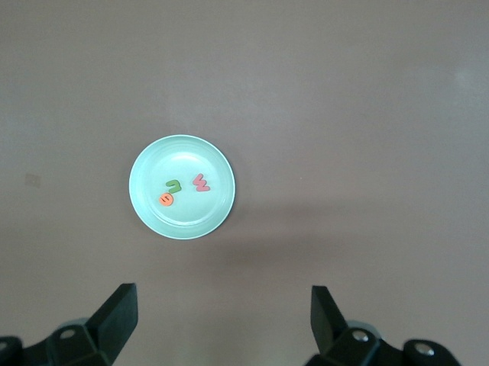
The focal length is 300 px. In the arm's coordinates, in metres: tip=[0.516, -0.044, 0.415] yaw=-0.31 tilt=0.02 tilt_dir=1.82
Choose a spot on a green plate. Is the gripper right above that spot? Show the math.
Green plate: at (153, 163)
Spot straight below the gripper: (241, 194)
Gap right in the image: about -0.167 m
Gap up in the image: about 0.062 m
Image right, in the arm's axes = (cos(yaw), sin(yaw)) = (cos(-0.31), sin(-0.31)) = (0.952, -0.305)
Image up, in the arm's axes = (-sin(yaw), cos(yaw)) = (0.305, 0.952)
Move = gap right * image right + gap up * image up = -0.167 * (0.952, -0.305) + 0.062 * (0.305, 0.952) = (-0.140, 0.110) m
Goal = tip + move = (0.516, -0.044) + (-0.140, 0.110) = (0.376, 0.066) m
Length of the move = sqrt((-0.140)^2 + 0.110^2) = 0.178 m
Lined up (within 0.02 m)? 0.178 >= 0.02, so no
